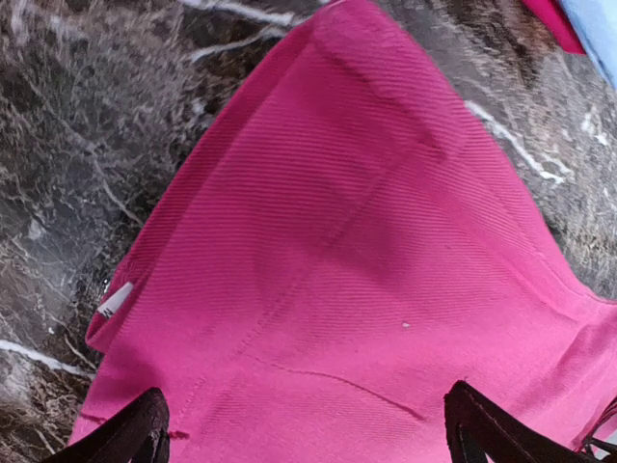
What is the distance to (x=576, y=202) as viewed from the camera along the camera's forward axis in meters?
0.161

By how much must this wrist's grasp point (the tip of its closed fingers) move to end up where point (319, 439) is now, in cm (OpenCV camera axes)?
(0.7, 4.1, 3.9)

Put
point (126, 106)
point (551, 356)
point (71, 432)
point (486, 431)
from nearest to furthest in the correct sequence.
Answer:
1. point (486, 431)
2. point (126, 106)
3. point (71, 432)
4. point (551, 356)

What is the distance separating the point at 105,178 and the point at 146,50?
4.6 cm

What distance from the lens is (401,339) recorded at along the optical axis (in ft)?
0.413

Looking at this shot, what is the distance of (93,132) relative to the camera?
0.308 ft

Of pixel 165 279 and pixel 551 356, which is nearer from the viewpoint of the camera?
pixel 165 279

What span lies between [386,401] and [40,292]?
0.155 m

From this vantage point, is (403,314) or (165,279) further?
(403,314)

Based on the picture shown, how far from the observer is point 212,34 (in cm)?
9.5

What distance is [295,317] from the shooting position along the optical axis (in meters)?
0.113

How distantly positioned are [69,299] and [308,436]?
0.117 meters

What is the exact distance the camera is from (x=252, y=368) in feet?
0.381

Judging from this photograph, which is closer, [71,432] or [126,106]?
[126,106]

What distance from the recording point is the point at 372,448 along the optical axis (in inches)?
5.48

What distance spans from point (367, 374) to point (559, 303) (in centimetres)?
12.6

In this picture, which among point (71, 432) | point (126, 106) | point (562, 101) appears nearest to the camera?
point (126, 106)

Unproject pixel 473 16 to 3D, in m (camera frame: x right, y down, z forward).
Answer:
(0.079, -0.098, 0.114)

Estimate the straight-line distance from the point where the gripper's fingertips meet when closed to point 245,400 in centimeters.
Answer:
3.9

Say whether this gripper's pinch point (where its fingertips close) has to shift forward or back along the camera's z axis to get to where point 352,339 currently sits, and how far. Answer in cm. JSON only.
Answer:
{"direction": "forward", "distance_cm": 2.8}

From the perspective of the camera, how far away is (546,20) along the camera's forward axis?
0.109 m

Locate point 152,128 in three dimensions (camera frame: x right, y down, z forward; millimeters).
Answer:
(-49, -35, 99)

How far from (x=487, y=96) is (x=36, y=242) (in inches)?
7.79

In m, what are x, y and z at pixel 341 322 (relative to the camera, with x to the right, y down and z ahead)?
(0.015, 0.033, 0.117)

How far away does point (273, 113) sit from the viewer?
86 mm

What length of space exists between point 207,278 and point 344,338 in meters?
0.056

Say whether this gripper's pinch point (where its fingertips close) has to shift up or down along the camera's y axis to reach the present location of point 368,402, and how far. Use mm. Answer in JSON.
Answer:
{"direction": "down", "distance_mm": 22}
